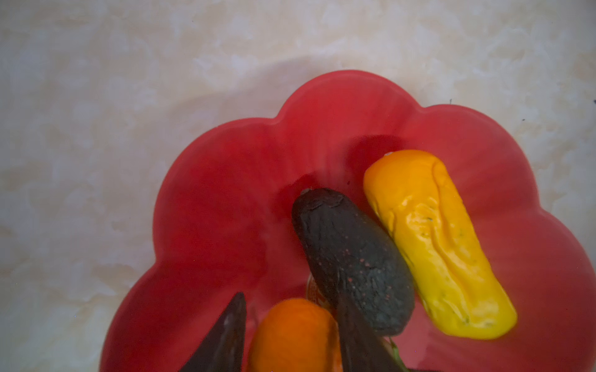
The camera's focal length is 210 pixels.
**State the position of the dark avocado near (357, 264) relative to the fingertips of the gripper as x, y, z values in cm, with the camera axes being x right, y down, z forward.**
(3.5, -1.3, 1.3)

